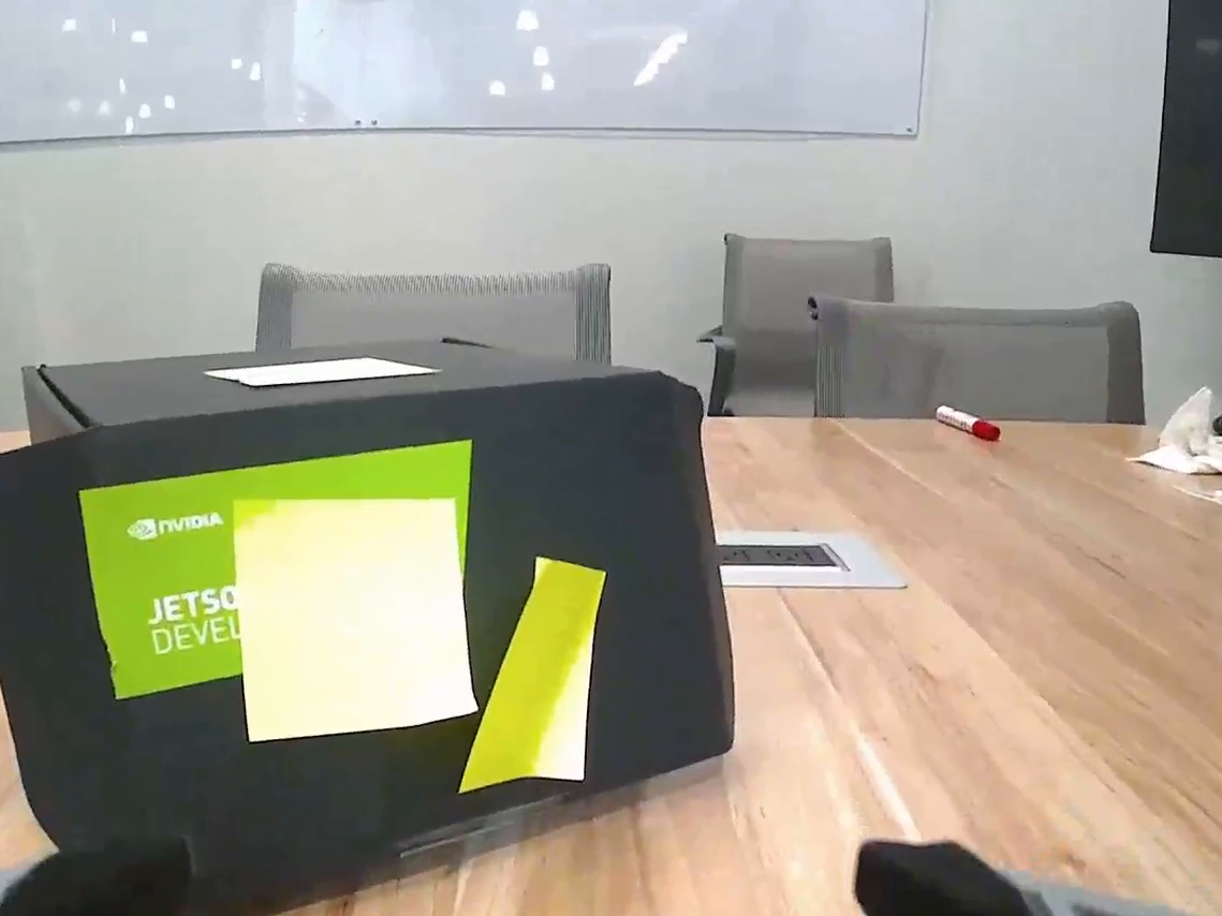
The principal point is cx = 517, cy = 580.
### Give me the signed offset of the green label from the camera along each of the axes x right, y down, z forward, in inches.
(-4.3, -0.3, 12.4)

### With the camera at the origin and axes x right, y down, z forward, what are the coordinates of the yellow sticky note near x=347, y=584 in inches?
(-2.2, 0.2, 13.3)

